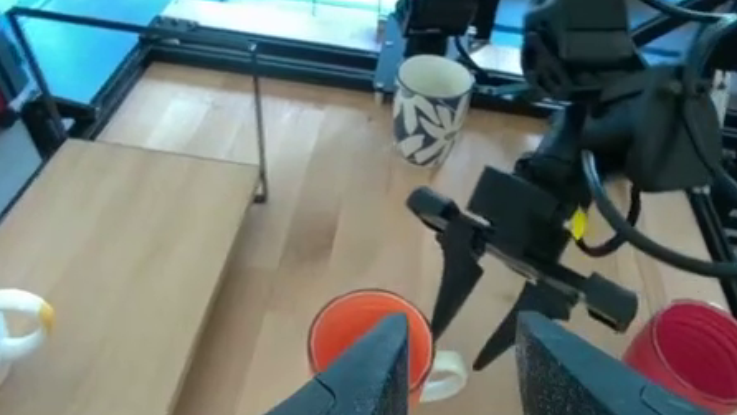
Find the distance between the spot at pixel 332,207 and the camera. I need it in centimetres. Round it.
Answer: 59
Estimate the real-world distance between the spot at pixel 185,275 and the spot at pixel 716,63. I need it in centimetres. Round it.
Answer: 66
distance from camera to the spot at pixel 663,91, in centimetres? Round it.
Answer: 31
Is the spot at pixel 511,326 farther from the camera than the spot at pixel 185,275? True or false?
Answer: False.
Looking at this photo, is the spot at pixel 565,0 or the spot at pixel 70,47 farther from where the picture was taken?
Answer: spot at pixel 70,47
